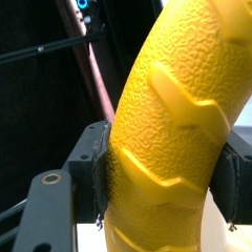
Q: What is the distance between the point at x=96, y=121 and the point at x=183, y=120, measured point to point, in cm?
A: approx 155.7 cm
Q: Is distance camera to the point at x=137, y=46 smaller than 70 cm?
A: No.
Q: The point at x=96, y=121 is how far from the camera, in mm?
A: I'd estimate 1604 mm.
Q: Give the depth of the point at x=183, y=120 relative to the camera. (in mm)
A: I'd estimate 63 mm.
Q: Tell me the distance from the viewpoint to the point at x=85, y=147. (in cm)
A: I'd say 8.0 cm.
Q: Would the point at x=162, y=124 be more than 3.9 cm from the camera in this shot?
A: Yes.
